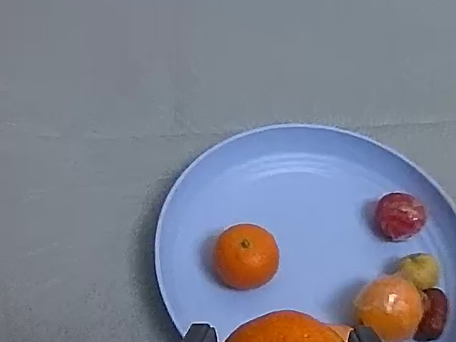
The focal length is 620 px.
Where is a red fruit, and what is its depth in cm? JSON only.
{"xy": [399, 214], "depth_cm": 38.7}
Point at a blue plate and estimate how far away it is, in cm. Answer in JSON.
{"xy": [311, 183], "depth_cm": 40.9}
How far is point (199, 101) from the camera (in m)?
0.45
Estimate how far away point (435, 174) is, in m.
0.44
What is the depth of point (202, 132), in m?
0.43
